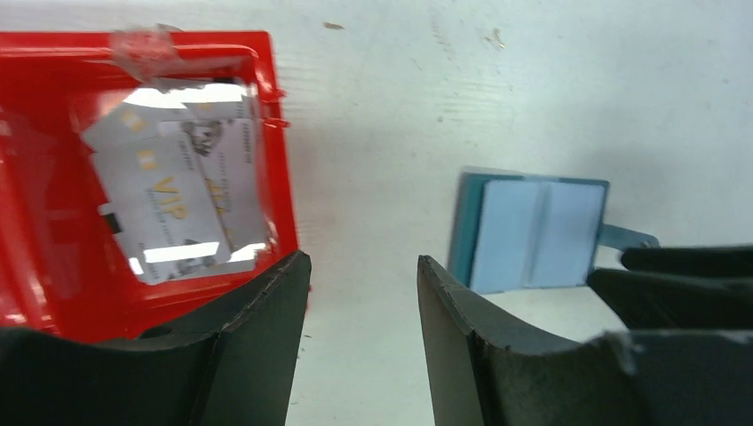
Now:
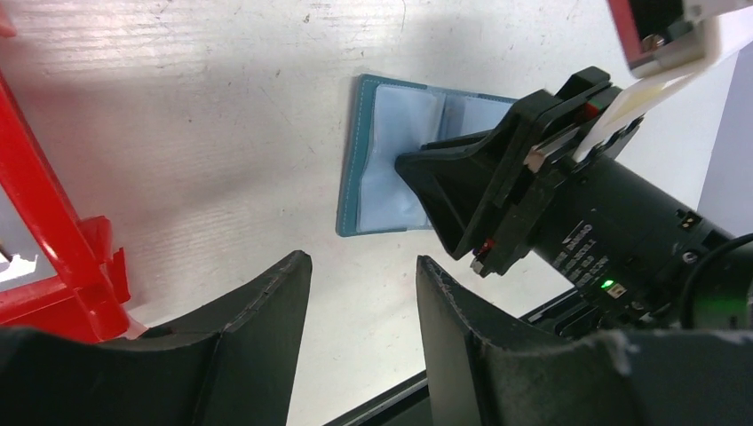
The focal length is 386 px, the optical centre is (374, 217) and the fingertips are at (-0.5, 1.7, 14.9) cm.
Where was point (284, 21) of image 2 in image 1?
[424, 120]
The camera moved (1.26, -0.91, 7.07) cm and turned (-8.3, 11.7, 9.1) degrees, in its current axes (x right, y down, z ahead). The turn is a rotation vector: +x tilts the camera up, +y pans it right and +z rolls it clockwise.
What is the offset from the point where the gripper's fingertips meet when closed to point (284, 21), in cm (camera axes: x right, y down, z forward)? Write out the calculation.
Same point in image 1: (424, 120)
Lens distortion: small
Without the rotation = (424, 120) rotated by (8.3, -11.7, -9.1) degrees = (324, 57)
Parallax in x = 324 - 284 = 40 px
Pixels from centre = 324 - 374 = -50 px
Depth = (focal length * move right - pixels from centre * move ahead) / parallax = (386 * 1.26 - (-50) * 7.07) / 40 = (486.36 - (-353.5)) / 40 = 839.86 / 40 = 21.0 cm
Right of the camera = (x - centre x) * depth / focal length = (284 - 374) * 21.0 / 386 = -4.9 cm
Down from the camera = (y - centre y) * depth / focal length = (21 - 217) * 21.0 / 386 = -10.7 cm
Offset = (right, down, depth) - fingertips = (-4.9, -10.7, 21.0) - (-0.5, 1.7, 14.9) = (-4.4, -12.4, 6.1) cm
Between the fingers? no
